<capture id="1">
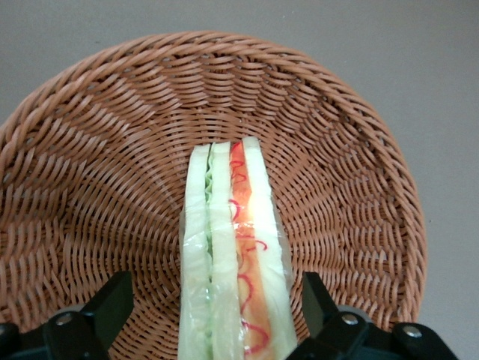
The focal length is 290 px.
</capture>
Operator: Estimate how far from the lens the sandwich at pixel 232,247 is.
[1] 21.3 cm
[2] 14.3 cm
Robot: 2
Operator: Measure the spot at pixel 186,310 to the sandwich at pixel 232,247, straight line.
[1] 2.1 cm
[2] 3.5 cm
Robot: 2
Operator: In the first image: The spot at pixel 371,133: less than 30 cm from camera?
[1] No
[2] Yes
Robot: 2
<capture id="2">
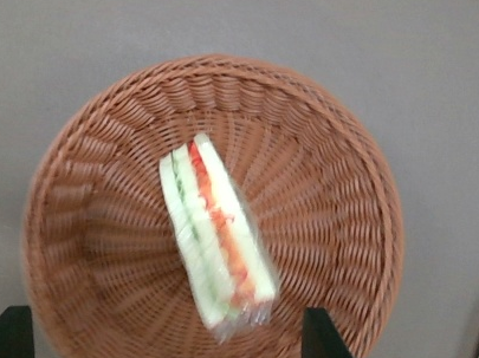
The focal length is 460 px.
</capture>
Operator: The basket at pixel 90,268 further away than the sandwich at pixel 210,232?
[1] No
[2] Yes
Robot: 2
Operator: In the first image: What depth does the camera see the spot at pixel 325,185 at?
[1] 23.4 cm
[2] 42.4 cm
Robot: 1
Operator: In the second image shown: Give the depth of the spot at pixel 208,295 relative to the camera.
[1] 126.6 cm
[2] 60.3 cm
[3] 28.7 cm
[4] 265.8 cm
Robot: 3
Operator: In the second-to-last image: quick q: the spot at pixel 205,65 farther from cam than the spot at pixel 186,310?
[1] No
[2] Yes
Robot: 2
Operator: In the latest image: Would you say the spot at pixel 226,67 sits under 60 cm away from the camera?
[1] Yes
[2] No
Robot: 1
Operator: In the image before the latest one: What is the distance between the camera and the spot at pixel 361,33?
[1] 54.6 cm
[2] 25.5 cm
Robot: 2
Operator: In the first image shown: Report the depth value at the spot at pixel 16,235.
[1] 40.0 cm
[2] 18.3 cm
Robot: 2
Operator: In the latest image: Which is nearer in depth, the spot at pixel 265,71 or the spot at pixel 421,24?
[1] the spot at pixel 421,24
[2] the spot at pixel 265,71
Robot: 2
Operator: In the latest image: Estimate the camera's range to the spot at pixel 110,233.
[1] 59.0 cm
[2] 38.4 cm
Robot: 2
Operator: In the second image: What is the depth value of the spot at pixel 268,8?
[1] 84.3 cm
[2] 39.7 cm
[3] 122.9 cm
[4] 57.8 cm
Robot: 2
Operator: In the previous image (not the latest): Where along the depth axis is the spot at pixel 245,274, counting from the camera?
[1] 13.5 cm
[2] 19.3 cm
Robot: 1
